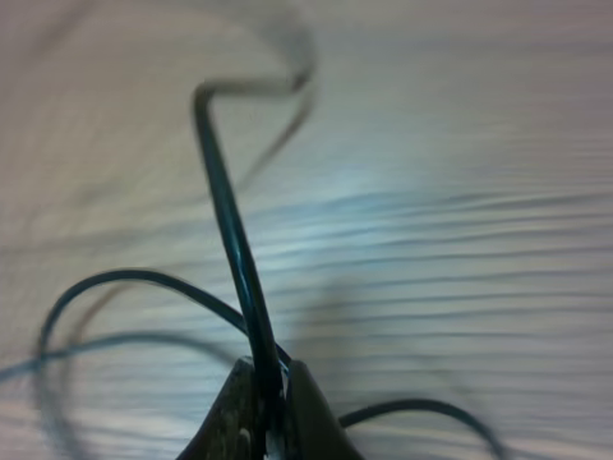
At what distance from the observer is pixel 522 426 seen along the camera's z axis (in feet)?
0.685

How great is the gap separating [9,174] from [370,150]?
8.29 inches

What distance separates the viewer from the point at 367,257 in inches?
8.74

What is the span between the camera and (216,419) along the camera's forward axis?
6.5 cm

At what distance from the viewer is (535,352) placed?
21.4 centimetres

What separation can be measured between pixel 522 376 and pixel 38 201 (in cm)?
27.8

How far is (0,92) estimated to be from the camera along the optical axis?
240mm

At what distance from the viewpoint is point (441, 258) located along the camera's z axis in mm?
221

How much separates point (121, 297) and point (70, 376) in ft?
0.164

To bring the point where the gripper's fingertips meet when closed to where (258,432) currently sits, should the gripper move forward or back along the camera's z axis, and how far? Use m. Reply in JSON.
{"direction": "back", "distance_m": 0.020}

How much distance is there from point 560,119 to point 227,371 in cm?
22.4

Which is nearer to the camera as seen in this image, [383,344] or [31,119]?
[383,344]

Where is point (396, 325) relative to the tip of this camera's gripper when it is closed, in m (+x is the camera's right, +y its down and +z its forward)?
(0.052, 0.015, 0.122)

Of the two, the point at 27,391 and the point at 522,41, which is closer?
the point at 27,391

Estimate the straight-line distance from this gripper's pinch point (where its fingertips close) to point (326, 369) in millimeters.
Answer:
126

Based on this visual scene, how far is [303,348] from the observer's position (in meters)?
0.216

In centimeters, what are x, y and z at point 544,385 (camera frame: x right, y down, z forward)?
(11.8, 7.7, 21.1)

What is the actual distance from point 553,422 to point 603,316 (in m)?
0.059

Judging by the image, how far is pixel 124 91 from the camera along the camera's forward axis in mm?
239

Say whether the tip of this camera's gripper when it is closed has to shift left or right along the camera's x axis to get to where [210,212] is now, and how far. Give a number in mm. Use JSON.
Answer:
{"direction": "left", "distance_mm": 48}

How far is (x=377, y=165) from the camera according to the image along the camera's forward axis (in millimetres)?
229

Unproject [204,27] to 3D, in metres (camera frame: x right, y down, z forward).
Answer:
(-0.061, -0.122, 0.244)

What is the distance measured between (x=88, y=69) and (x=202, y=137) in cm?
8.5

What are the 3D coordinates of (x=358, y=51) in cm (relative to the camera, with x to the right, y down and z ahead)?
(3.0, -10.3, 24.0)
